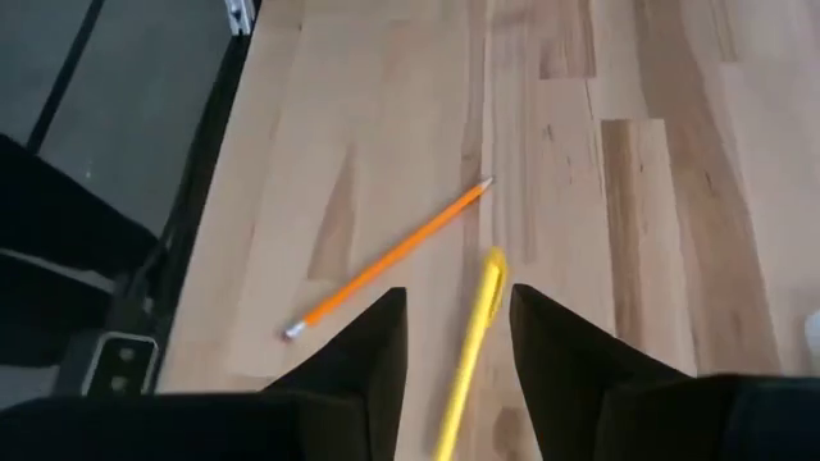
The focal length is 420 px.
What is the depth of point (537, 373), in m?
0.084
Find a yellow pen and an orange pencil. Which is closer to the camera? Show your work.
Yellow pen: at (473, 345), depth ≈ 26.3 cm
Orange pencil: at (383, 261), depth ≈ 29.7 cm
Compare the depths: 26.3 < 29.7
Answer: yellow pen
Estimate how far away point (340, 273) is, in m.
0.304
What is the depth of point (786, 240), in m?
0.260
